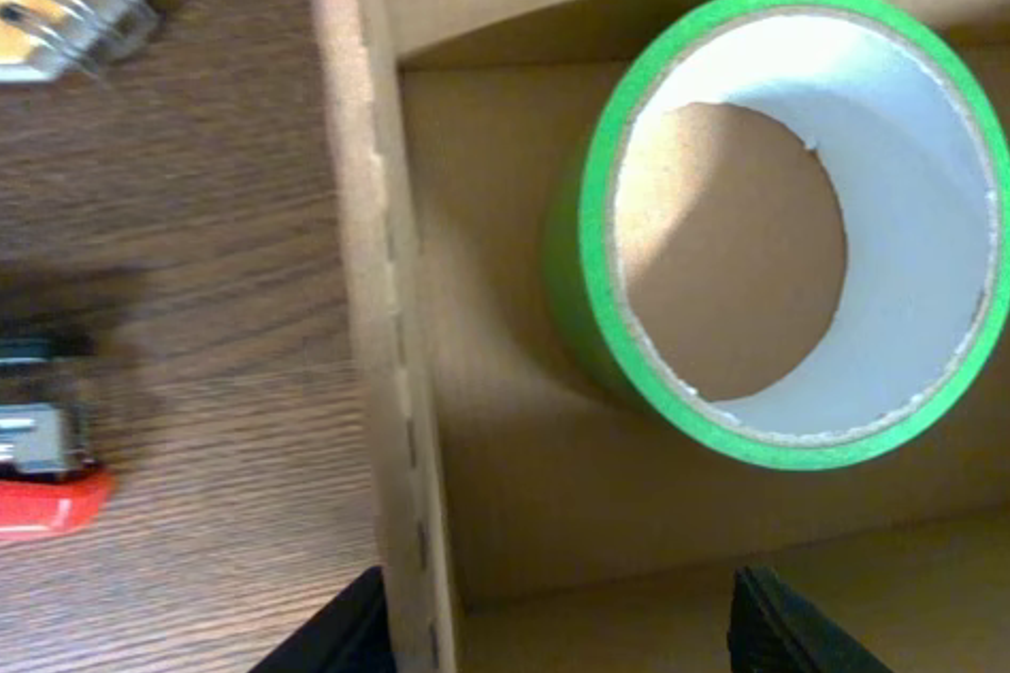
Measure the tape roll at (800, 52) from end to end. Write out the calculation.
Actual size ≈ 9.0 cm
Edge pixels: (692, 435), (908, 14)
Size in the image = √((908 - 692)² + (435 - 14)²) = 473 px
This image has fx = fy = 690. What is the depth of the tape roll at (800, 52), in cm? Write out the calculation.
Depth = focal length · actual size / size in the image = 690 · 9.0 / 473 = 13.1 cm
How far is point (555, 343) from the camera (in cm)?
16.9
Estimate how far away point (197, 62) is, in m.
0.15
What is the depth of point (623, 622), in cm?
15.5
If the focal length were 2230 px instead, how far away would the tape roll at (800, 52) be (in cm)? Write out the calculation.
Depth = focal length · actual size / size in the image = 2230 · 9.0 / 473 = 42.4 cm
